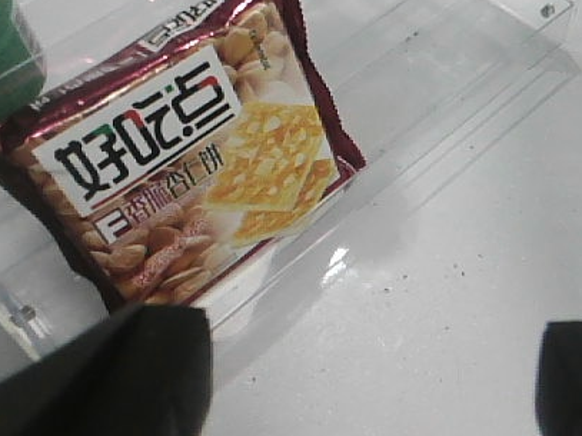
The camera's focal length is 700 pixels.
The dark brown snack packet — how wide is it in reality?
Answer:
0.137 meters.
